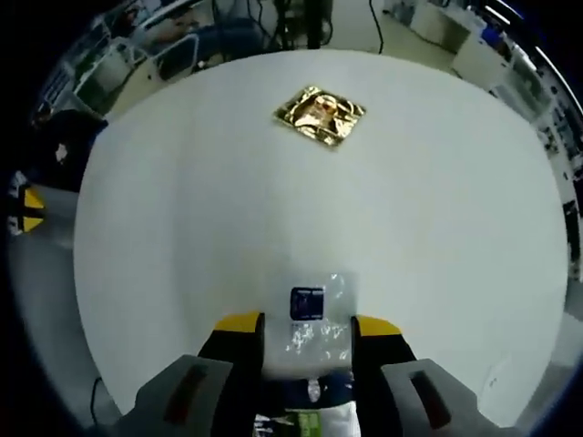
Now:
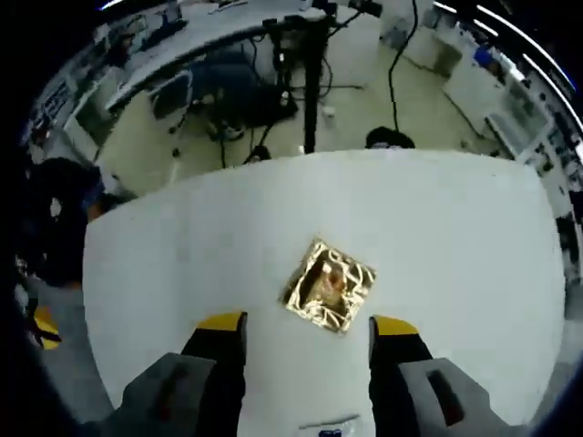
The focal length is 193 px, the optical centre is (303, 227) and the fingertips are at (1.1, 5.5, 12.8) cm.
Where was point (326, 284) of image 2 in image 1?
[319, 108]
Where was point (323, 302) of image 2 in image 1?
[316, 121]
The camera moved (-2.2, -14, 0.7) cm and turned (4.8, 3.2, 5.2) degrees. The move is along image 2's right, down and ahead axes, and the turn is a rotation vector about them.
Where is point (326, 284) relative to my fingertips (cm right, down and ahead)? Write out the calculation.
In image 1: (319, 108)
Lens distortion: too large to triangulate
Depth ≈ 15.1 cm
Right of the camera = (x − centre x) × depth / focal length = (326 − 303) × 15.1 / 193 = 1.8 cm
Down from the camera = (y − centre y) × depth / focal length = (284 − 227) × 15.1 / 193 = 4.5 cm
From the fingertips = (right, down, depth) − fingertips = (1.8, 4.5, 15.1) − (1.1, 5.5, 12.8) = (0.7, -1.0, 2.3) cm
If I closed now, would that point be between the fingertips? no
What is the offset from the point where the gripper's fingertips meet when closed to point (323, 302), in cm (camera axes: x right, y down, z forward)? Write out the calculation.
In image 1: (316, 121)
Lens distortion: too large to triangulate
Depth ≈ 14.7 cm
Right of the camera ≈ 1.6 cm
Down from the camera ≈ 6.0 cm
From the fingertips = (right, down, depth) − fingertips = (1.6, 6.0, 14.7) − (1.1, 5.5, 12.8) = (0.5, 0.5, 1.9) cm
If I closed now, would that point be between the fingertips? no
